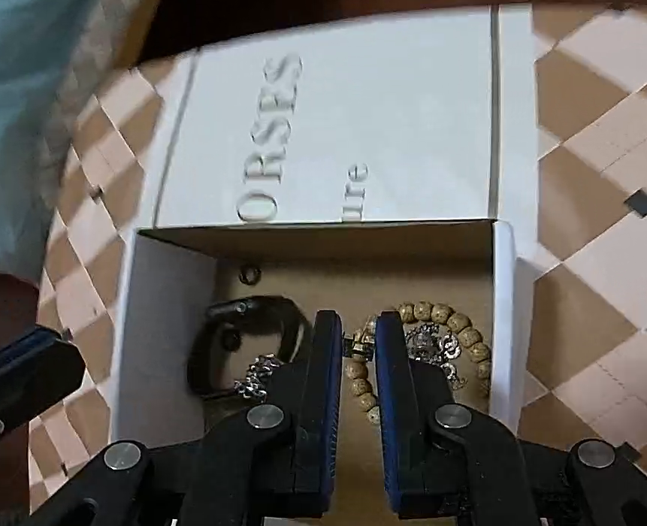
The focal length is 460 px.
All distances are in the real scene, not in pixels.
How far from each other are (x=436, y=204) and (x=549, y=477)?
17.5 centimetres

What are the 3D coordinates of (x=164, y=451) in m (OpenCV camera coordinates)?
(-0.031, 0.037, 0.080)

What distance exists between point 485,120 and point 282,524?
0.826 ft

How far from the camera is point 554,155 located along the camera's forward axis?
0.205 meters

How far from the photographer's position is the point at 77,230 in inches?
14.23

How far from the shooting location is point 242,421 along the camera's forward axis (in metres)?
0.083

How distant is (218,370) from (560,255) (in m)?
0.201

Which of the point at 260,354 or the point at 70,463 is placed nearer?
the point at 260,354

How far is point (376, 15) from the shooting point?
2.612ft

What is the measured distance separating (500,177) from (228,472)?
19.5 cm

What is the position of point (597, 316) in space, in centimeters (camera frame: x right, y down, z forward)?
(12.5, 2.8, 18.6)

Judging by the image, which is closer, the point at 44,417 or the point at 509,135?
the point at 509,135

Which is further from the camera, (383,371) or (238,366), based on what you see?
(238,366)

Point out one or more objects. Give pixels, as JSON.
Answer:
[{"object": "bead bracelet", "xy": [435, 336]}]

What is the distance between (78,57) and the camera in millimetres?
445

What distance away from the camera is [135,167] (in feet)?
1.111

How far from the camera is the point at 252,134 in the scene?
29.1 centimetres

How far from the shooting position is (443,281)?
0.219 m
